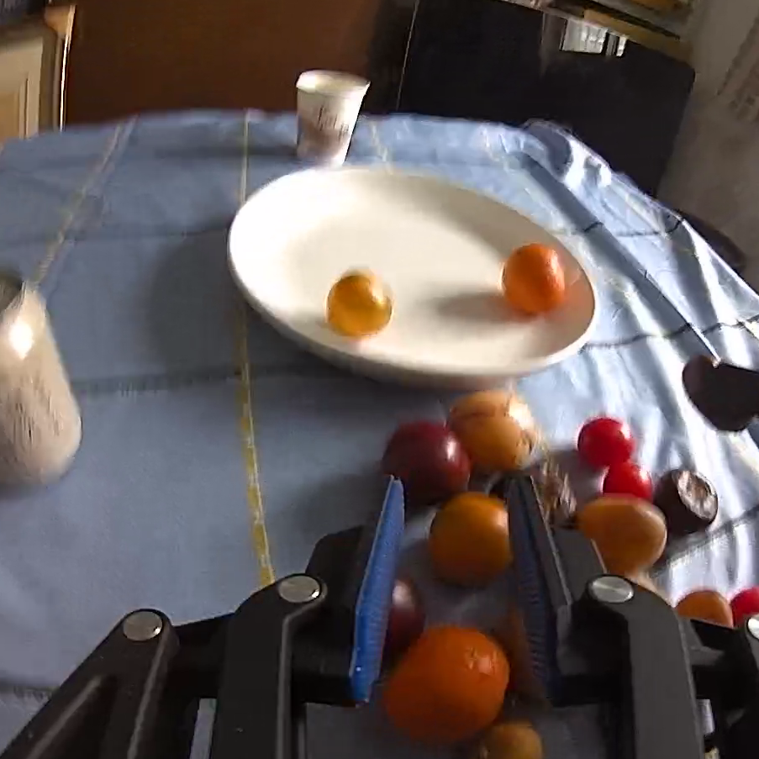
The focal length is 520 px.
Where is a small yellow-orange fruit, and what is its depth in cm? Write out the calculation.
Location: (359, 302)
Opposite edges: (333, 283), (381, 331)
Apparent size = sqrt((381 - 333)^2 + (331 - 283)^2) = 68 px
Real size ≈ 3.9 cm
Distance = focal length * real size / apparent size = 520 * 3.9 / 68 = 29.8 cm
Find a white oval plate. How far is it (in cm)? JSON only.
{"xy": [296, 233], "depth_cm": 35.9}
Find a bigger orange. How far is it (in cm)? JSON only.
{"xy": [445, 682], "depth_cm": 14.4}
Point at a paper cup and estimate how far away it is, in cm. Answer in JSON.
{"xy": [329, 125], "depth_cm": 46.3}
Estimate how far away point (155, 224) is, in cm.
35.1
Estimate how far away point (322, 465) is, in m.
0.240
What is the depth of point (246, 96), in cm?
108.1
